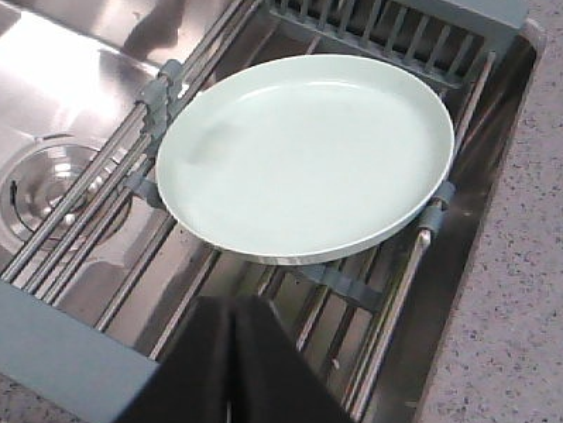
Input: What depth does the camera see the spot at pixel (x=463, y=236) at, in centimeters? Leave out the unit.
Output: 40.7
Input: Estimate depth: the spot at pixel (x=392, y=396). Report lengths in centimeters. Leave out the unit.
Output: 33.5
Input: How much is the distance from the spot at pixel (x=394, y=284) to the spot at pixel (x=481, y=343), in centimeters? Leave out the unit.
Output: 5.3
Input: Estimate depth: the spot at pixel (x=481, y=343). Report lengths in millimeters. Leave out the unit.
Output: 348
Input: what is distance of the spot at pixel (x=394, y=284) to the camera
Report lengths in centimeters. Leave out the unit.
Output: 37.9
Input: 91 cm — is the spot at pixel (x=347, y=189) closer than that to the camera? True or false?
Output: true
